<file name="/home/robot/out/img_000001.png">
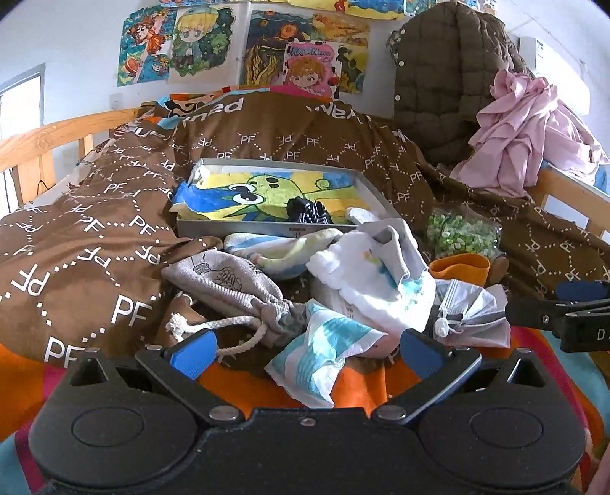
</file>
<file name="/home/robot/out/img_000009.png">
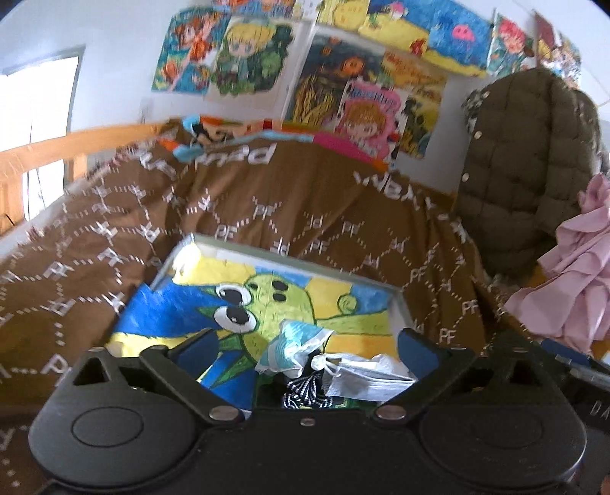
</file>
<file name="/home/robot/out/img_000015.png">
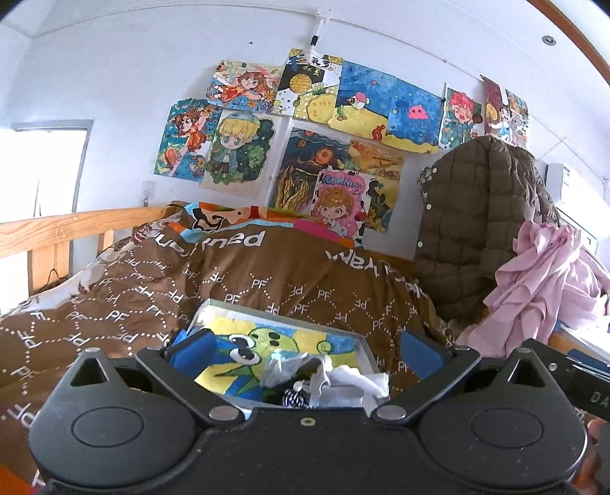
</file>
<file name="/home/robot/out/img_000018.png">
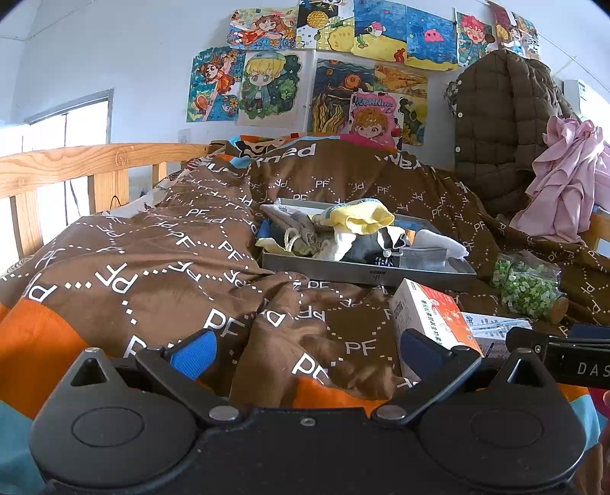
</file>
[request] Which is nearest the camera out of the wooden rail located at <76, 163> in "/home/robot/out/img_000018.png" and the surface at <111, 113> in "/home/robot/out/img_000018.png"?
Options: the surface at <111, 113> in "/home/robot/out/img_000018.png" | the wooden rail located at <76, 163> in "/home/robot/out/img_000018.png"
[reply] the wooden rail located at <76, 163> in "/home/robot/out/img_000018.png"
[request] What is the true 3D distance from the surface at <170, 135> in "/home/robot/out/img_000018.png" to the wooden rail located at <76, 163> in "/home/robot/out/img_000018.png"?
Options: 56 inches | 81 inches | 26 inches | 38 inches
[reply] 38 inches
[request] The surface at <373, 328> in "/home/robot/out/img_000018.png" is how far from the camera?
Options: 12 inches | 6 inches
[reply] 12 inches
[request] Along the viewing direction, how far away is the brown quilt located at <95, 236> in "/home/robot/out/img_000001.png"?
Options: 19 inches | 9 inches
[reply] 9 inches
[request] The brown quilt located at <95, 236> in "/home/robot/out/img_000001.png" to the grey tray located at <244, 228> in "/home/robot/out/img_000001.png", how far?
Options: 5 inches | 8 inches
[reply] 8 inches
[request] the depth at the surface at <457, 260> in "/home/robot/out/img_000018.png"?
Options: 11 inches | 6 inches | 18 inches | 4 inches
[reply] 18 inches
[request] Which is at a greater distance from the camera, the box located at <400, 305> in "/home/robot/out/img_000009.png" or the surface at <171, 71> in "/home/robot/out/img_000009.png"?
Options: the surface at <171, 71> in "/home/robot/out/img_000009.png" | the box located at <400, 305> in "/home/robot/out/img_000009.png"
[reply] the surface at <171, 71> in "/home/robot/out/img_000009.png"
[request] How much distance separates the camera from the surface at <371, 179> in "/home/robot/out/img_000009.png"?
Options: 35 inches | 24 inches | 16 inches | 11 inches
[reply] 24 inches
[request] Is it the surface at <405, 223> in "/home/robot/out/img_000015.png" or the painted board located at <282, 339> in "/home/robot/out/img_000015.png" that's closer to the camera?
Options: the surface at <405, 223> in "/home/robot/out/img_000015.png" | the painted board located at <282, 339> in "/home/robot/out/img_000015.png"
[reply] the painted board located at <282, 339> in "/home/robot/out/img_000015.png"
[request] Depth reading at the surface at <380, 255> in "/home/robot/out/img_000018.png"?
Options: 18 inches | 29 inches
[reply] 18 inches
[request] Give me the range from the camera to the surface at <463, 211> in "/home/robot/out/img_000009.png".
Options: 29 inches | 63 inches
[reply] 29 inches
